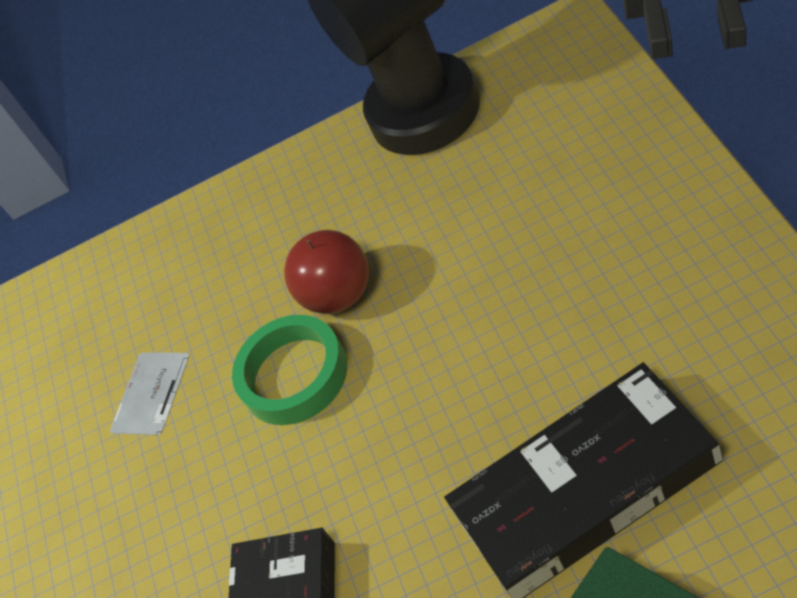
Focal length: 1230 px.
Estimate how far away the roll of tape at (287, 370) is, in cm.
104.7
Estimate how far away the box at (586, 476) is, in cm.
90.5
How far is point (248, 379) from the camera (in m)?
1.079
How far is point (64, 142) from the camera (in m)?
2.965
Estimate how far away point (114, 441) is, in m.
1.104
